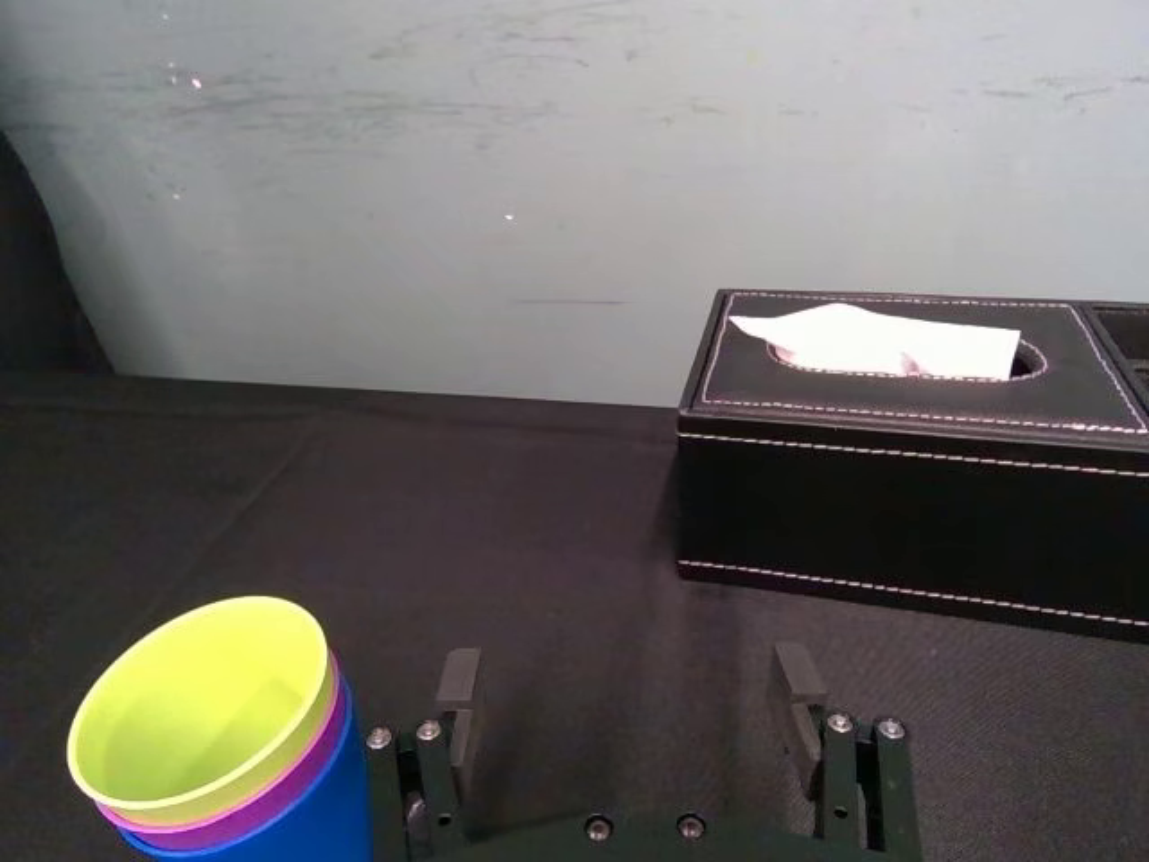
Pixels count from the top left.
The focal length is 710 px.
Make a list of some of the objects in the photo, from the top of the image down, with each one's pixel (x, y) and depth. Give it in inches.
1. white tissue: [830, 336], 12.3 in
2. black leather tissue box: [1024, 500], 10.4 in
3. yellow cup: [194, 719], 8.3 in
4. purple cup: [246, 818], 6.7 in
5. blue cup: [329, 821], 7.5 in

